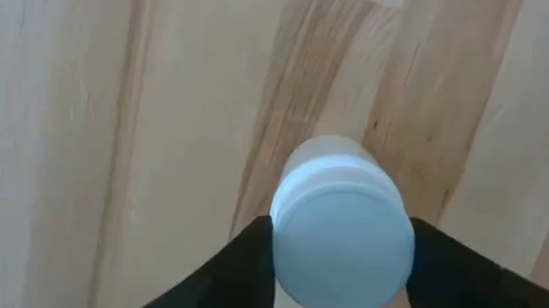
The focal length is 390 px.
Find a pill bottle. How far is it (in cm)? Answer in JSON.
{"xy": [344, 242], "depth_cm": 9.5}
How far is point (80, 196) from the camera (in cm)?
17.1
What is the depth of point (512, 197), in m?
0.165
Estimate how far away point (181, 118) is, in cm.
16.2
